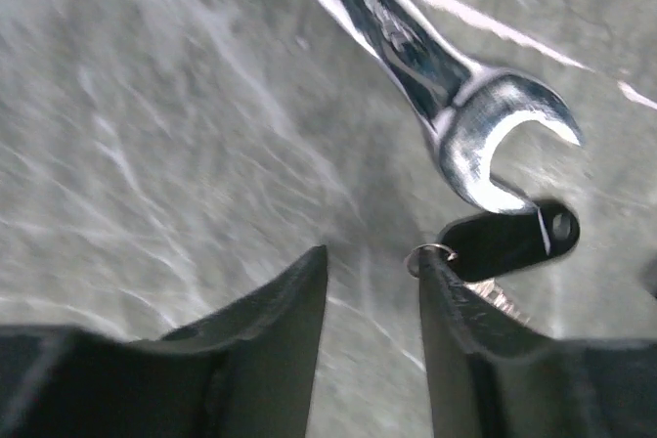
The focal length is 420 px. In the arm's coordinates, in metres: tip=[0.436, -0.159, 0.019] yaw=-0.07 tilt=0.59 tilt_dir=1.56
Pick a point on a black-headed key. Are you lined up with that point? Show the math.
Black-headed key: at (509, 242)
Going straight down, the gripper lands at: (373, 251)
Offset right in the picture ≈ 0.049 m
Offset up in the picture ≈ 0.004 m
Picture right, in the arm's axes = (cos(yaw), sin(yaw)) = (cos(-0.07), sin(-0.07)) = (0.998, -0.070)
Picture up, in the arm's axes = (-sin(yaw), cos(yaw)) = (0.070, 0.998)
Move = offset right · picture right + offset up · picture up = 0.049 · (0.998, -0.070) + 0.004 · (0.070, 0.998) = (0.049, 0.001) m
Goal = tip + move = (0.436, -0.159) + (0.049, 0.001) = (0.485, -0.158) m
Distance to move = √(0.049² + 0.001²) = 0.049 m
Lined up (within 0.02 m)? 0.049 ≥ 0.02, so no
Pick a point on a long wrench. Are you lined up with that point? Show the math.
Long wrench: at (484, 135)
Going straight down, the gripper lands at: (373, 251)
Offset right in the picture ≈ 0.035 m
Offset up in the picture ≈ 0.044 m
Picture right, in the arm's axes = (cos(yaw), sin(yaw)) = (cos(-0.07), sin(-0.07)) = (0.998, -0.070)
Picture up, in the arm's axes = (-sin(yaw), cos(yaw)) = (0.070, 0.998)
Move = offset right · picture right + offset up · picture up = 0.035 · (0.998, -0.070) + 0.044 · (0.070, 0.998) = (0.038, 0.041) m
Goal = tip + move = (0.436, -0.159) + (0.038, 0.041) = (0.474, -0.118) m
Distance to move = √(0.038² + 0.041²) = 0.056 m
Lined up (within 0.02 m)? 0.056 ≥ 0.02, so no
